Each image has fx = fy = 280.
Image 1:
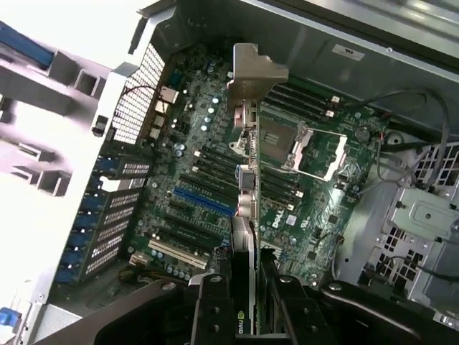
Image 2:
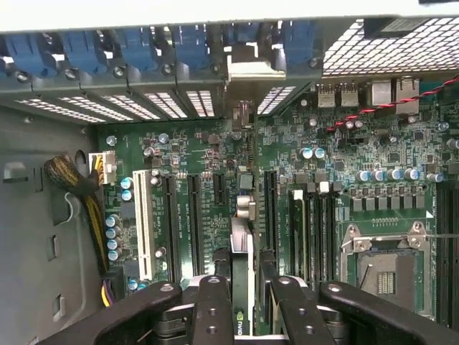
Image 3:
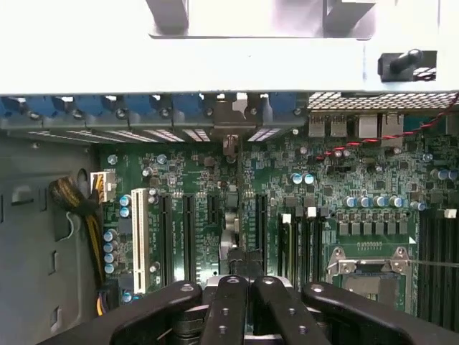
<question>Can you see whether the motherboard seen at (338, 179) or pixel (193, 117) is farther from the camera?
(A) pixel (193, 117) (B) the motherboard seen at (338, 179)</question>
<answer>B</answer>
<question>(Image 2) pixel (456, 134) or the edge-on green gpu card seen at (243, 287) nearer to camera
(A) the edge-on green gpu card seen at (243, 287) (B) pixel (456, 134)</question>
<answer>A</answer>
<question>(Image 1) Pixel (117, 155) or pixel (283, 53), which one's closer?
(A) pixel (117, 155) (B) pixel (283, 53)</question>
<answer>A</answer>
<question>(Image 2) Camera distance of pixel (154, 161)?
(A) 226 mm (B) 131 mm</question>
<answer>A</answer>
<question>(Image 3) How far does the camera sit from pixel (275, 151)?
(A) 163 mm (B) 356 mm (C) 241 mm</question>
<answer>C</answer>
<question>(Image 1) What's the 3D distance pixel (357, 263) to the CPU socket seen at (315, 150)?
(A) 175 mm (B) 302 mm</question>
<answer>A</answer>
